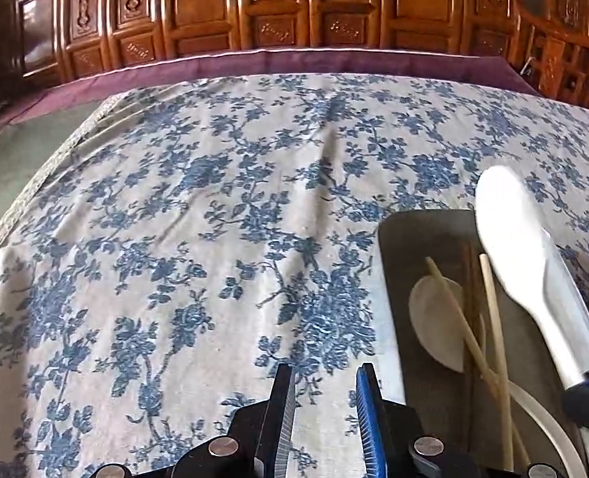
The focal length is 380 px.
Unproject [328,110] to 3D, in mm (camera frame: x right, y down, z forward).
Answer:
(39, -162, 450)

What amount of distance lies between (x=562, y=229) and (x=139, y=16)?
1.34 metres

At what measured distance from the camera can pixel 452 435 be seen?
171mm

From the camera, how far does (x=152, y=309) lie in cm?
24.8

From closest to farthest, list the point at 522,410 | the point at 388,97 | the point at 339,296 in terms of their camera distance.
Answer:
1. the point at 522,410
2. the point at 339,296
3. the point at 388,97

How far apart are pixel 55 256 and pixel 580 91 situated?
1045mm

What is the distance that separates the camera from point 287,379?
10.8cm

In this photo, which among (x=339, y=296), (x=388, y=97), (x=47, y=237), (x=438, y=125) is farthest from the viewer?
(x=388, y=97)

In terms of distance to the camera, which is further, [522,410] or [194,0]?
[194,0]

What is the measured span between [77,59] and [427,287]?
1.47 m

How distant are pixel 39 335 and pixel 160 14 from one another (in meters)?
1.19

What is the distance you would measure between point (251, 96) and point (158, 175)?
0.663 ft

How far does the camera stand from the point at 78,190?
0.37 m

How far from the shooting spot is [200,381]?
20.8 centimetres

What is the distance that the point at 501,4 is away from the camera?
0.92m

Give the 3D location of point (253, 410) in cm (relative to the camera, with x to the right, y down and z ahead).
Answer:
(-1.2, 4.6, 9.4)

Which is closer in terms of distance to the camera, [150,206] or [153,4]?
[150,206]

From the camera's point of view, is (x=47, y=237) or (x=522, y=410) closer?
(x=522, y=410)

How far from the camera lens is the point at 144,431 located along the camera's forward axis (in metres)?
0.18

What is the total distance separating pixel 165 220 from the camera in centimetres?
31.6

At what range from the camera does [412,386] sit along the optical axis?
0.19 m

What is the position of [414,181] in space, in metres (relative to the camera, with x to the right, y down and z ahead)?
(0.111, -0.055, 0.337)

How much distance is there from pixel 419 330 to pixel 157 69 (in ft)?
3.71
